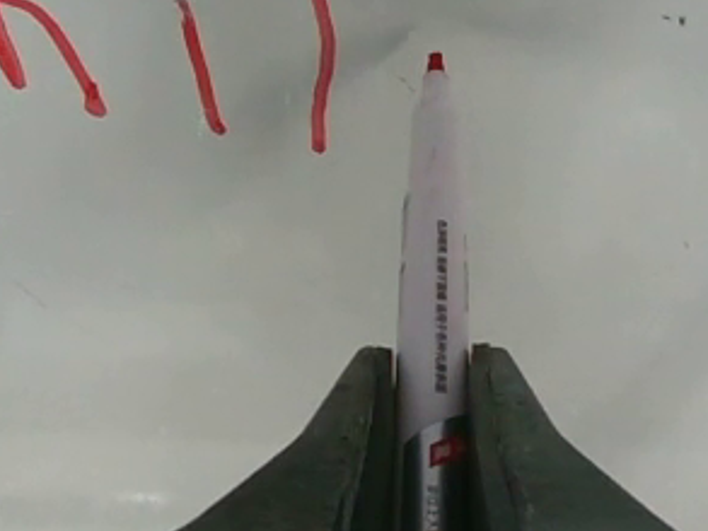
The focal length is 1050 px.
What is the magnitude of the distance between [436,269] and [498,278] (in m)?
0.102

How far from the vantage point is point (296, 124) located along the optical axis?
0.214 meters

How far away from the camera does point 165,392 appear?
0.947ft

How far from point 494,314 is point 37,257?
109mm

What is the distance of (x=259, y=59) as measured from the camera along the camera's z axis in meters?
0.203

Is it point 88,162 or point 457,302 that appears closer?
point 457,302

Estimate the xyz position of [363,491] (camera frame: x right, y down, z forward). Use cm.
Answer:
(0.1, 2.0, 9.3)

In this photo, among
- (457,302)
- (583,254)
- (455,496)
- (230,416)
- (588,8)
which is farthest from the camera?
(230,416)

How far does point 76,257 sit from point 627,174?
0.128 m

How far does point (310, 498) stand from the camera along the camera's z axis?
90mm

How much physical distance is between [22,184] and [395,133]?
0.083m

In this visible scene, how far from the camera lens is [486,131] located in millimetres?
211

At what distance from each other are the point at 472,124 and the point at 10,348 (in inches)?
5.57

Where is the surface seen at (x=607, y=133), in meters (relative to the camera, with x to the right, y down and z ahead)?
(0.052, -0.027, 0.211)

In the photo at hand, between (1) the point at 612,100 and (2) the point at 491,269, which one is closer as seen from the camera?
(1) the point at 612,100

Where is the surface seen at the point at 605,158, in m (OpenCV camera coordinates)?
(0.053, -0.023, 0.215)

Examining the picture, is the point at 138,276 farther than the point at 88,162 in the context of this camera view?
Yes

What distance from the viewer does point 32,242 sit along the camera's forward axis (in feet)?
0.812

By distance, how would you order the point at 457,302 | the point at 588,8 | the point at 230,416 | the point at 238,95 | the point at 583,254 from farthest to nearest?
1. the point at 230,416
2. the point at 583,254
3. the point at 238,95
4. the point at 588,8
5. the point at 457,302

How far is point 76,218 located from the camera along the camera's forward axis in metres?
0.241

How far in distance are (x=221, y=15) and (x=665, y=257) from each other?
114 mm

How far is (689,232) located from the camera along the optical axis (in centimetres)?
23.0

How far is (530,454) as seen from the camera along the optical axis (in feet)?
0.324
